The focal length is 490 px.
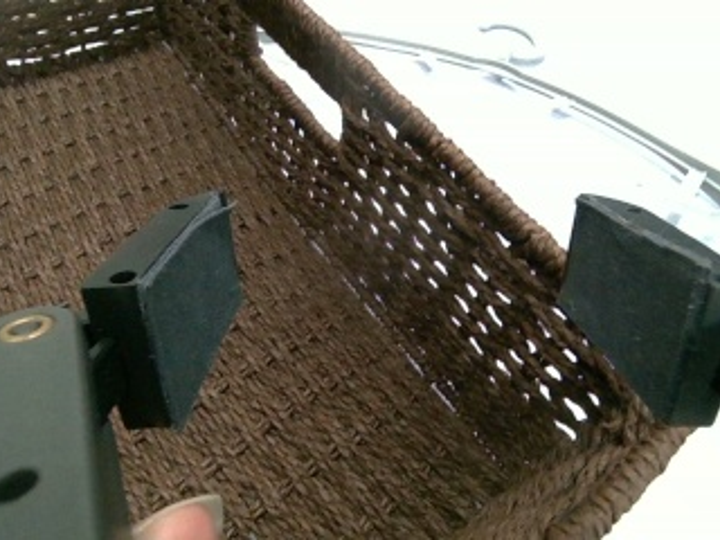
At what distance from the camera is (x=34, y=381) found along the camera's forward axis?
0.065 m

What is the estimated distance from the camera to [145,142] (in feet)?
0.960

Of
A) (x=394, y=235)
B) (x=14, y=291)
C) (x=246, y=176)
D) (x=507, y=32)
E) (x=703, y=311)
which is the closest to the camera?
(x=703, y=311)

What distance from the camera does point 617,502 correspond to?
3.91 inches

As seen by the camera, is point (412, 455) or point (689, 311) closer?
point (689, 311)

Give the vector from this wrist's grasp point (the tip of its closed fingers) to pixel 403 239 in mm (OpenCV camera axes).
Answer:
(10, -8, 90)

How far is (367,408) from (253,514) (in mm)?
63

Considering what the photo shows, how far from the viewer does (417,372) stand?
0.759ft

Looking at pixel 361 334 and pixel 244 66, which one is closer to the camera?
pixel 361 334

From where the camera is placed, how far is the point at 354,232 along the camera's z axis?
0.756 ft

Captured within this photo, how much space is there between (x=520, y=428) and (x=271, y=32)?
0.639 ft

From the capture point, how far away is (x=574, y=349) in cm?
14.2

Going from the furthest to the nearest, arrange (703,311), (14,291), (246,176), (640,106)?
1. (640,106)
2. (246,176)
3. (14,291)
4. (703,311)

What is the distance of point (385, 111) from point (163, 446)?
0.159 m

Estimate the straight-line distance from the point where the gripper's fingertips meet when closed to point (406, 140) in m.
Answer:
0.073

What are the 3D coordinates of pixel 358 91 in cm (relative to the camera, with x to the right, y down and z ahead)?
(0.0, -6.5, 17.8)

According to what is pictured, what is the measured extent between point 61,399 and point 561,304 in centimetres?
10.6

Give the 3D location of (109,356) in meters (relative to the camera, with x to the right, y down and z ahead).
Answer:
(-0.039, 0.014, 0.077)

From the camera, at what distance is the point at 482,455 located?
8.38 inches

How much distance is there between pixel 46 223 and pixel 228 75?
126mm

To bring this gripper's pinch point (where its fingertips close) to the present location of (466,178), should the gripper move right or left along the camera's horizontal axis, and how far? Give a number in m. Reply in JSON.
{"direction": "right", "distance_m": 0.025}

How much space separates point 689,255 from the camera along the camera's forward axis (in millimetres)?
77

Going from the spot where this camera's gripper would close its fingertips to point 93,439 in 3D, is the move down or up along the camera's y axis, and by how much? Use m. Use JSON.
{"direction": "down", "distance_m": 0.024}

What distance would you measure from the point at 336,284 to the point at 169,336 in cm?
17.0

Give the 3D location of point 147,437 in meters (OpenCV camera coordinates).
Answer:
(-0.087, 0.069, 0.203)

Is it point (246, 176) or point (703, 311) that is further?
point (246, 176)

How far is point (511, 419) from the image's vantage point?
18.8cm
